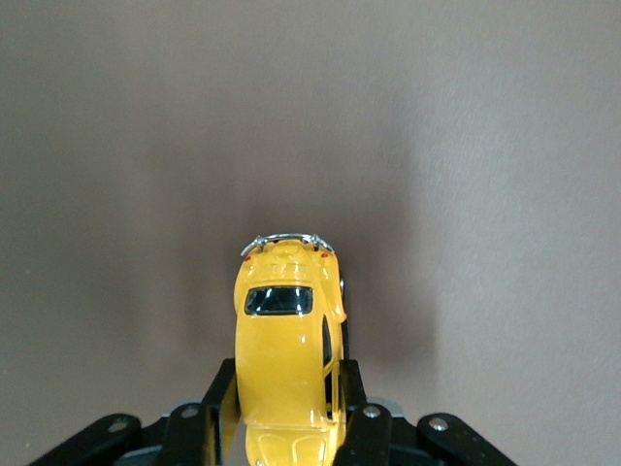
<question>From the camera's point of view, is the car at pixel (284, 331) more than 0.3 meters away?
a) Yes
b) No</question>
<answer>b)</answer>
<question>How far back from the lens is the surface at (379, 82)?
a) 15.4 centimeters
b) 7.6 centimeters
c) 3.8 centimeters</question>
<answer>a)</answer>
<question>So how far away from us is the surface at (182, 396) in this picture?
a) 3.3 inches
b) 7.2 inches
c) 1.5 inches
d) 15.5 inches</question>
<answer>b)</answer>
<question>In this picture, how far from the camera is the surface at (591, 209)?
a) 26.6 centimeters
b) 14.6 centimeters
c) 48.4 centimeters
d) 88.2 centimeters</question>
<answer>b)</answer>
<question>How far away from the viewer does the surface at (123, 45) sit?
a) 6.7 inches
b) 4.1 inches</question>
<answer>a)</answer>
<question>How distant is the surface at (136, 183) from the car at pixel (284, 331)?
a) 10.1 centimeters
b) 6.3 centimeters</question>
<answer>a)</answer>
